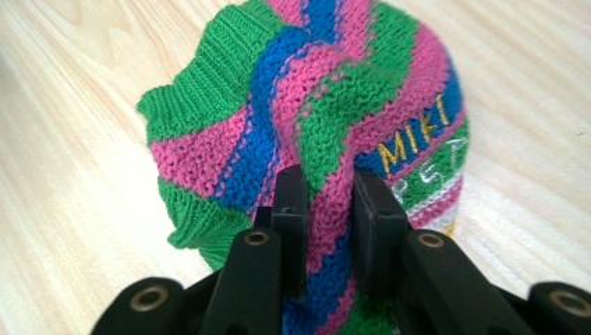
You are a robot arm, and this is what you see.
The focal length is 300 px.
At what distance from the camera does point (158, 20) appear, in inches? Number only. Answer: 7.3
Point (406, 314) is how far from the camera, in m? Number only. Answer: 0.068
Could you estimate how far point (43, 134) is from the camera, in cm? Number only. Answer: 18.1
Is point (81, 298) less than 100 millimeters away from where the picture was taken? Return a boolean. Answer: False
